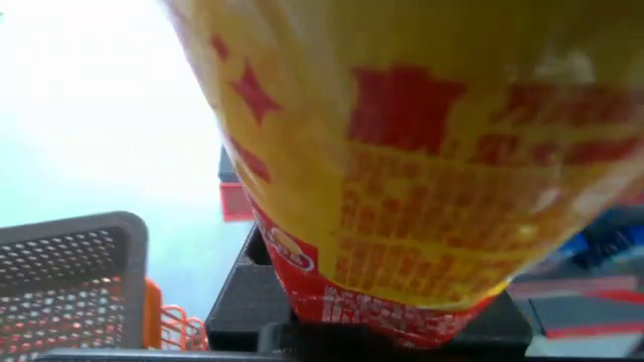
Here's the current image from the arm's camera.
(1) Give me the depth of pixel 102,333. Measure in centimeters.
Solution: 34.9 centimeters.
